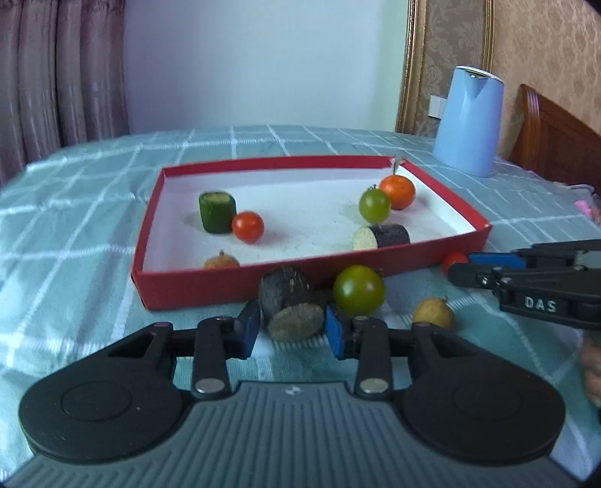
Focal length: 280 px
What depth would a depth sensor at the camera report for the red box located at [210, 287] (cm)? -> approx. 16 cm
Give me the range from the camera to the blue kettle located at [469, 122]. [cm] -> approx. 46 cm
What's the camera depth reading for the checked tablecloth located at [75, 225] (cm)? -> approx. 24 cm
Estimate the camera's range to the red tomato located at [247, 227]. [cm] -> approx. 22 cm
